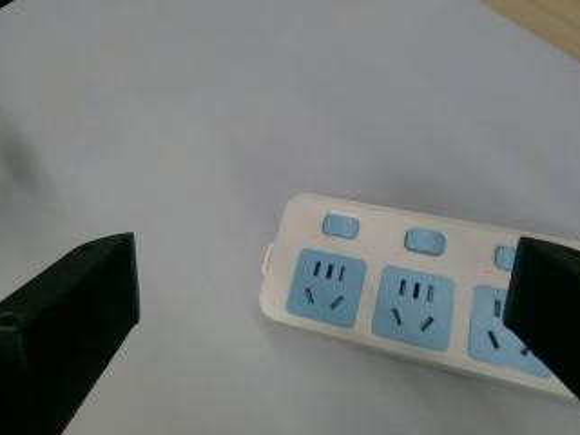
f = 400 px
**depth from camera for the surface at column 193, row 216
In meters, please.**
0.255 m

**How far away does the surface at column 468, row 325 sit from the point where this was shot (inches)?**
7.0 in

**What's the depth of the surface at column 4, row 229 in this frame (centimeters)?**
27.6 cm

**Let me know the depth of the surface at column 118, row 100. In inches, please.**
12.0 in

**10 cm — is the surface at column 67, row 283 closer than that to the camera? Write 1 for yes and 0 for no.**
1

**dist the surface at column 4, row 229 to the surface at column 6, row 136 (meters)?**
0.085 m

